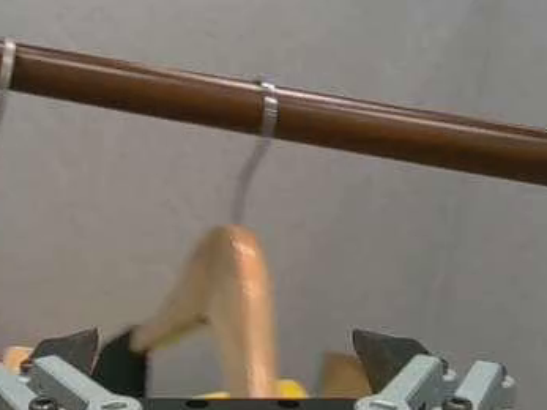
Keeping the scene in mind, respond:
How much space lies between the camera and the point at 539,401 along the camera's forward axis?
157.7cm

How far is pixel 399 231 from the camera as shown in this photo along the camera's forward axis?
2124 millimetres

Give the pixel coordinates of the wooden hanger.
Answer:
[213, 295]

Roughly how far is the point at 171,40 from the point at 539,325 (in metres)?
1.289

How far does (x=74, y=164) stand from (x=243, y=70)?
0.611 metres

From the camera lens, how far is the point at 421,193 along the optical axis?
2123 mm

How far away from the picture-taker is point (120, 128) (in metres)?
1.915

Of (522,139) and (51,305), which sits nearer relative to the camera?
(522,139)

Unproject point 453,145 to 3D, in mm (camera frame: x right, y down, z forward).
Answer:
(77, -26, 280)

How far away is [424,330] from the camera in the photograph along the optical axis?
215.0cm

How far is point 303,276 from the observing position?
2.079 meters

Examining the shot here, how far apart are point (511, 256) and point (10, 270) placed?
150.3 centimetres

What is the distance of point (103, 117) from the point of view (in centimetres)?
189.9

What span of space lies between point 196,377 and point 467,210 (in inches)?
39.59

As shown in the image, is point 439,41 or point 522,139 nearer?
point 522,139

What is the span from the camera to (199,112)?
0.285 meters

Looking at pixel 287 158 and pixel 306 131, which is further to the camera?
pixel 287 158

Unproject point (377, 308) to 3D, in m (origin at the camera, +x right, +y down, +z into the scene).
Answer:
(0.345, 0.349, 2.147)
